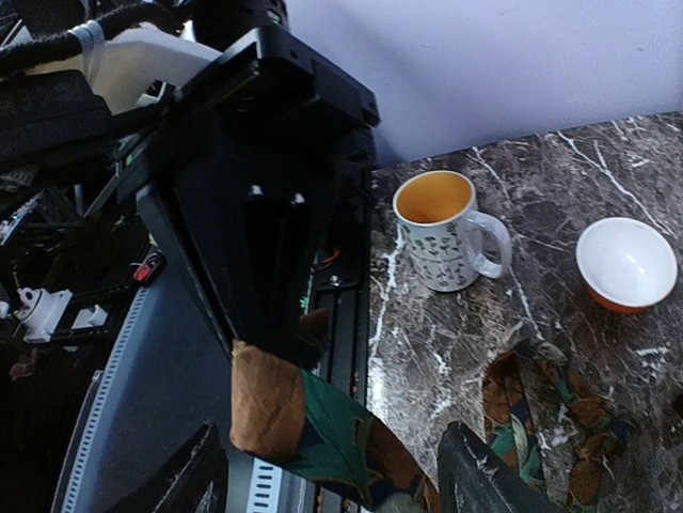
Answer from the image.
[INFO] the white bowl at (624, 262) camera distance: 32.2 centimetres
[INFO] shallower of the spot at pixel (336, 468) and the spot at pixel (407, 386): The spot at pixel (336, 468)
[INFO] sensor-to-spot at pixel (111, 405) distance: 50.5 centimetres
